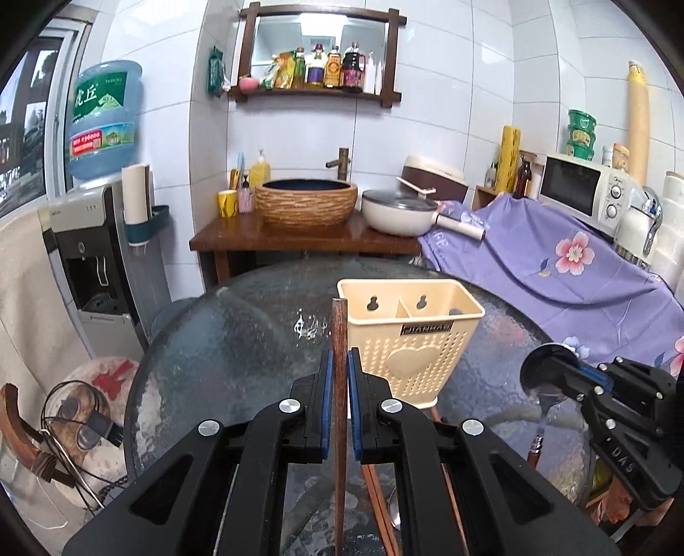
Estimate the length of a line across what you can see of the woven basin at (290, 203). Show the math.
Actual size ~ 34.9 cm
Edge pixels: (255, 203), (355, 203)
Size in pixels = 355 - 255 = 100 px
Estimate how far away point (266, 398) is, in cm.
31.1
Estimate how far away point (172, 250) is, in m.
0.838
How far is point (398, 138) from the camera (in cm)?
108.5
